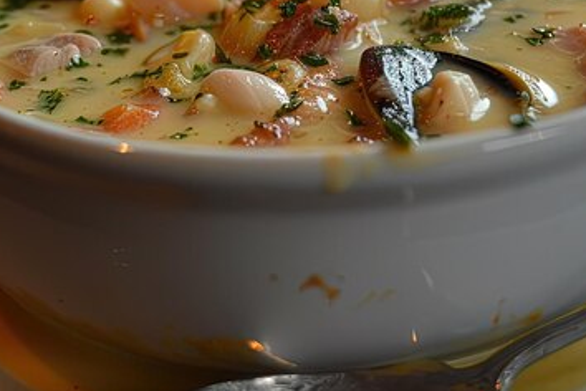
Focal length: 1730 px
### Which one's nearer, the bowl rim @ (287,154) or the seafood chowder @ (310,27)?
the bowl rim

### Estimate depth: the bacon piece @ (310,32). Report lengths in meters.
approximately 0.342m

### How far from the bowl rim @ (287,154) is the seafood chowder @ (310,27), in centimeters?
approximately 8.3cm

